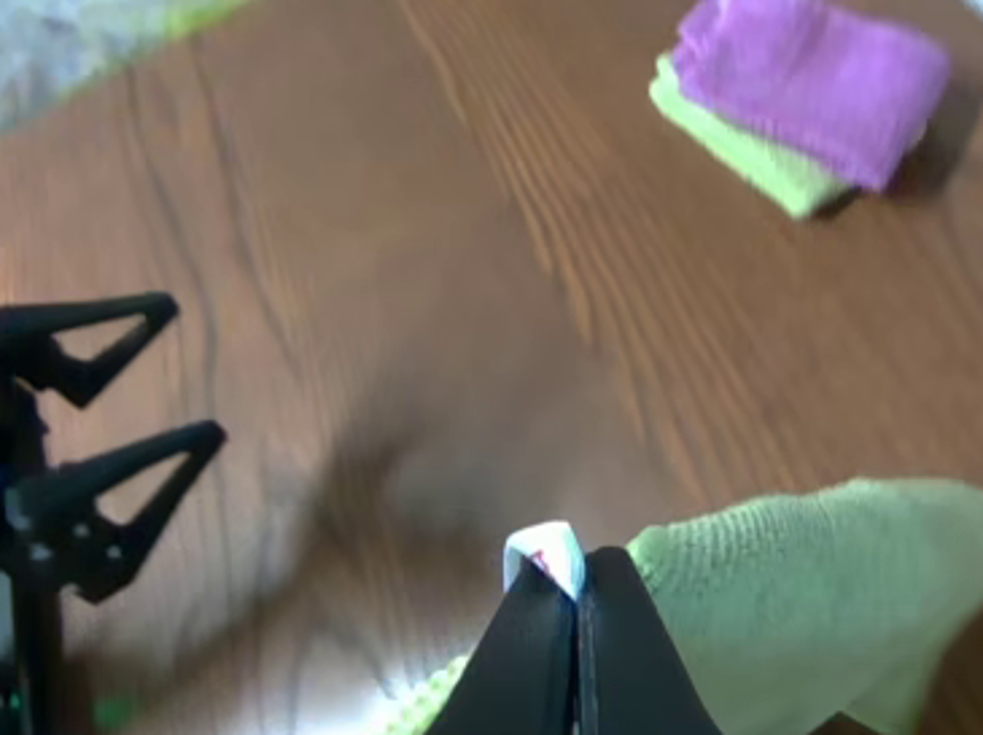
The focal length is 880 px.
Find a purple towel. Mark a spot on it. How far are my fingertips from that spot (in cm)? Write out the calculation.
Where the fingertips would meet: at (566, 618), depth: about 9.5 cm
Purple towel: at (825, 76), depth: about 52.6 cm
Ahead = object depth - fingertip depth = 52.6 - 9.5 = 43.1 cm
Right of the fingertips: about 15.5 cm
Down from the fingertips: about -16.8 cm
Distance = sqrt(ahead^2 + right^2 + down^2) = sqrt(43.1^2 + 15.5^2 + (-16.8)^2) = 48.8 cm
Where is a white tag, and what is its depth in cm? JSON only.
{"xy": [561, 566], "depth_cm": 8.6}
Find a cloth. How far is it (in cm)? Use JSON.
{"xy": [771, 165], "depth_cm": 54.8}
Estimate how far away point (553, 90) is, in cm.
67.2
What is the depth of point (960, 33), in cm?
60.2
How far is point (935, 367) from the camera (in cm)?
48.9
